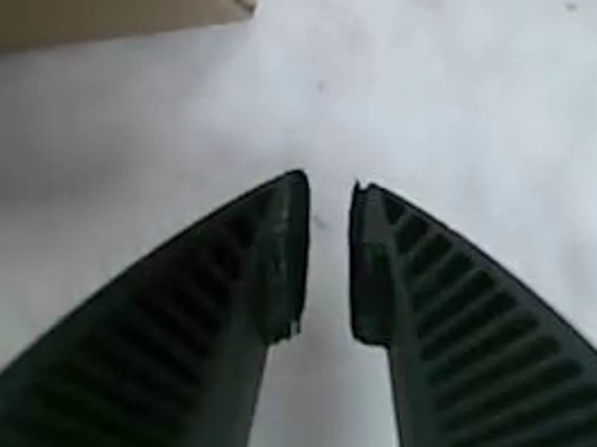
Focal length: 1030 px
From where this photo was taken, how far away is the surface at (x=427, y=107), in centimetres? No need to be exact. About 17 centimetres from the camera.
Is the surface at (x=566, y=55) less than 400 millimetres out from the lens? Yes
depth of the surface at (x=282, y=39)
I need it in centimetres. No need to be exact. It's about 17 centimetres away.
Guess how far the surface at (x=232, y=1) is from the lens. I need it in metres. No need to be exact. It's roughly 0.15 metres from the lens.
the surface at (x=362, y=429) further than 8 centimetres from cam Yes
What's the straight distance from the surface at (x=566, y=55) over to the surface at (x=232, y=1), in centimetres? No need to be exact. ~5 centimetres
